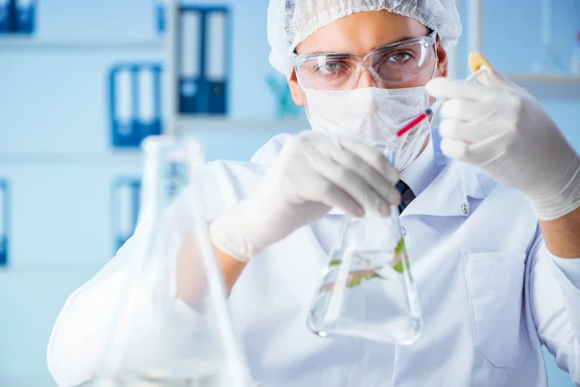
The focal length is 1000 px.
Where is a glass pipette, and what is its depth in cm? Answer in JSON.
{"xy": [436, 105], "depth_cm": 103.9}
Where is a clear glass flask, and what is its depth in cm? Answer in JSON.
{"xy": [367, 283], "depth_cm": 91.2}
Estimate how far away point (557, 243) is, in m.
1.182
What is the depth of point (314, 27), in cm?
138.1
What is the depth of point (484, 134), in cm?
111.0
